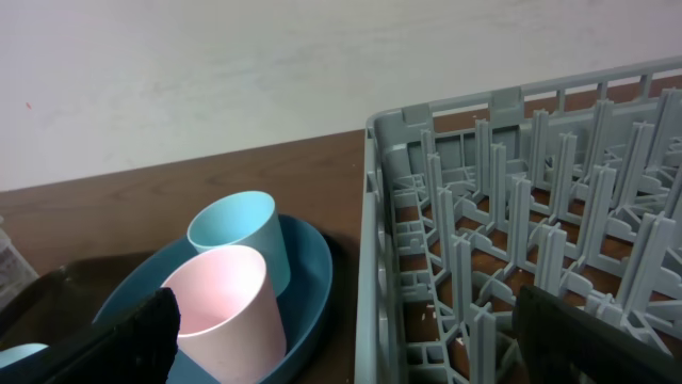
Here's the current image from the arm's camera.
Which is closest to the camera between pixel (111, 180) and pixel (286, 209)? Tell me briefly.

Out of pixel (111, 180) and pixel (286, 209), closest to the camera is pixel (286, 209).

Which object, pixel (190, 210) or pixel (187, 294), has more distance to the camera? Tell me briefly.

Out of pixel (190, 210) and pixel (187, 294), the one further from the camera is pixel (190, 210).

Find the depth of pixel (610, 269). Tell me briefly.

Pixel (610, 269) is at a depth of 26.1 centimetres.

